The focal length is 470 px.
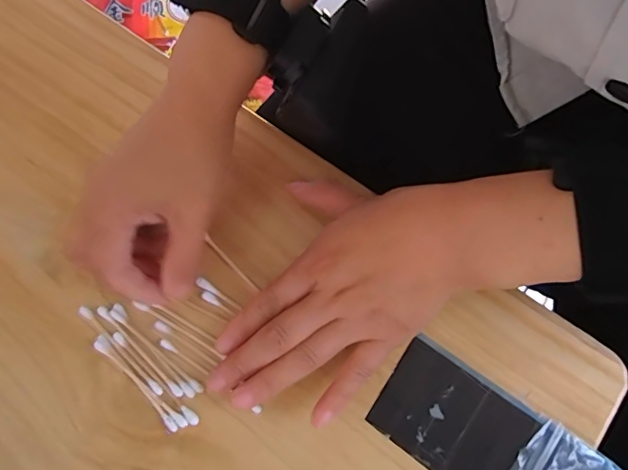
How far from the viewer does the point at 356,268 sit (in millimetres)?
248

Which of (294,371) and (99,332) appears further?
(99,332)

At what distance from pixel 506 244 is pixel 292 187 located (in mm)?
136

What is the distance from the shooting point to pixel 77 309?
282 mm

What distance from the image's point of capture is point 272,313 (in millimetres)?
261

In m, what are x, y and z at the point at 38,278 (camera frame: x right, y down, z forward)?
(-0.171, 0.027, 0.290)

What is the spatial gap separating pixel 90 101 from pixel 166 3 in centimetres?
78.6

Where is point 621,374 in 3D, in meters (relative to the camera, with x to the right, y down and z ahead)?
(0.178, 0.081, 0.274)

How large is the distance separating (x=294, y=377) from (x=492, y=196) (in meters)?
0.137

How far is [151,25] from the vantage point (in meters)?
0.986

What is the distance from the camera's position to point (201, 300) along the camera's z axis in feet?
0.931

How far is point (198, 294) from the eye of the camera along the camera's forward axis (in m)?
0.285

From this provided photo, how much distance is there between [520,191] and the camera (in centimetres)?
21.7

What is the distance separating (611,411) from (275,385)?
19.2 cm

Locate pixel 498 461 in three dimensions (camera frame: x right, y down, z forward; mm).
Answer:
(101, 125, 259)

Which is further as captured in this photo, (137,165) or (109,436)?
(109,436)

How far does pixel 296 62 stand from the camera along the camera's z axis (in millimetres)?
236

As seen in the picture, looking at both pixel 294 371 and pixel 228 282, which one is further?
pixel 228 282

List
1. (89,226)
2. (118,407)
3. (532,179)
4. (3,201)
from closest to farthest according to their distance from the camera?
1. (532,179)
2. (89,226)
3. (118,407)
4. (3,201)

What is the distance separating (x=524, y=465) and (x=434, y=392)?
59 mm

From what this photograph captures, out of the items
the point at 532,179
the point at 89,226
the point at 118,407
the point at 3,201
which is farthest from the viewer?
the point at 3,201

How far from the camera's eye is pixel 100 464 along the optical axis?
0.842 ft

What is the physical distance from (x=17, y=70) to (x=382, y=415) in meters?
0.345
